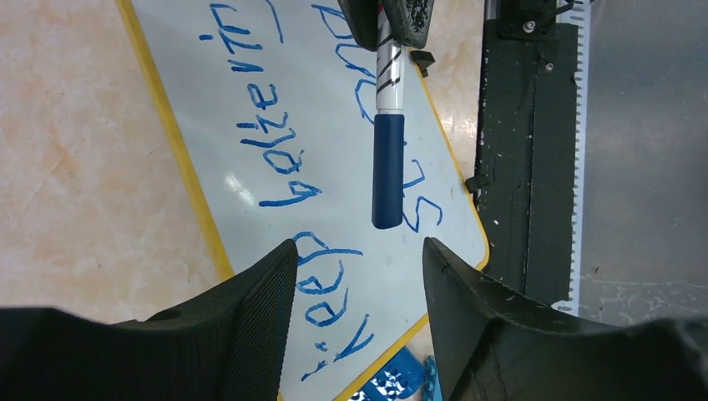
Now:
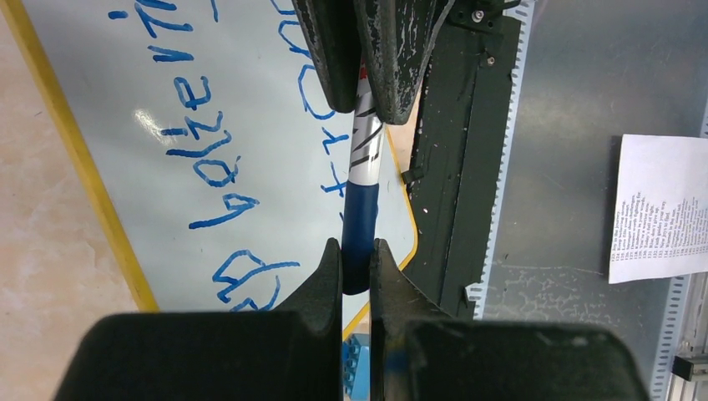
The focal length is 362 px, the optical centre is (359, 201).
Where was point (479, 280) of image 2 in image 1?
[567, 297]
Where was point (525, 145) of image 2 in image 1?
[601, 148]
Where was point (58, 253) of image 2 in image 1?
[159, 270]
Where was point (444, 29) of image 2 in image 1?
[496, 44]
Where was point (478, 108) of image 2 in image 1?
[542, 114]
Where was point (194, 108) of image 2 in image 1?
[263, 108]
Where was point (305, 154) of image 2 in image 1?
[363, 153]
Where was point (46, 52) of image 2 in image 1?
[155, 62]
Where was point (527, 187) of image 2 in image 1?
[611, 192]
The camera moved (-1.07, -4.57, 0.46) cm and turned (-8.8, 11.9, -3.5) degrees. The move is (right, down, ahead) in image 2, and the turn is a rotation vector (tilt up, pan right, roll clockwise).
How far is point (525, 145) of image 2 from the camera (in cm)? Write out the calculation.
Match in image 1: (601, 148)
Lens distortion: small
Without the rotation = (601, 148) rotated by (8.8, -11.9, 3.5) degrees = (514, 110)
Parallax in y = 110 - 145 = -35 px
Pixels from centre = 110 - 201 = -91 px
Depth = (focal length * move down - pixels from centre * move ahead) / parallax = (362 * (-4.57) - (-91) * 0.46) / (-35) = (-1654.34 - (-41.86)) / (-35) = -1612.48 / (-35) = 46.1 cm
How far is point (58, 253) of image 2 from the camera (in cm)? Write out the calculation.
Match in image 1: (159, 270)
Lens distortion: small
Without the rotation = (159, 270) rotated by (8.8, -11.9, 3.5) degrees = (48, 203)
Parallax in y = 203 - 253 = -50 px
Pixels from centre = 203 - 201 = 2 px
Depth = (focal length * move down - pixels from centre * move ahead) / parallax = (362 * (-4.57) - 2 * 0.46) / (-50) = (-1654.34 - 0.92) / (-50) = -1655.26 / (-50) = 33.1 cm
